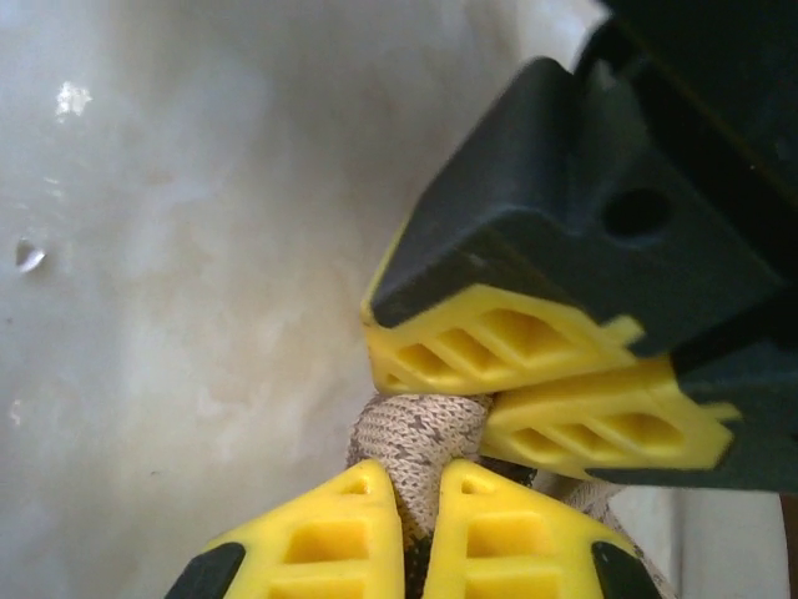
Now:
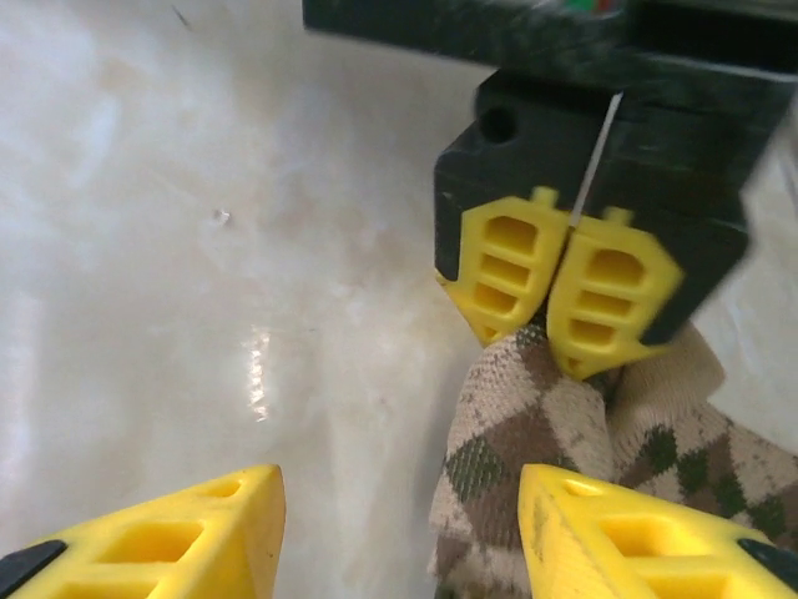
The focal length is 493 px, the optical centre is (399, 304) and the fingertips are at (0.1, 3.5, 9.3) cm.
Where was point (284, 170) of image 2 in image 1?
[169, 195]
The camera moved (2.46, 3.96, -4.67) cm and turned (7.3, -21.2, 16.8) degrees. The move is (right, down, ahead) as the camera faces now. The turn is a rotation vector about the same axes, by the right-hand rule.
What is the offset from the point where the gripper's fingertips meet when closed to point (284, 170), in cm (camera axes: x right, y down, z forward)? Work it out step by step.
In image 1: (169, 195)
Lens distortion: small
With the camera's turn undone = (169, 195) rotated by (-7.3, 21.2, -16.8) degrees = (355, 305)
Shift in y = 305 - 170 = 135 px
Pixels from centre = 305 - 304 = 1 px
Depth = (focal length * move down - pixels from centre * move ahead) / shift = (493 * 3.96 - 1 * (-4.67)) / 135 = (1952.28 - (-4.67)) / 135 = 1956.95 / 135 = 14.5 cm
Right of the camera = (x - centre x) * depth / focal length = (284 - 399) * 14.5 / 493 = -3.4 cm
Down from the camera = (y - centre y) * depth / focal length = (170 - 304) * 14.5 / 493 = -3.9 cm
From the fingertips = (right, down, depth) - fingertips = (-3.4, -3.9, 14.5) - (0.1, 3.5, 9.3) = (-3.5, -7.4, 5.2) cm
Is that point where the fingertips would close? no
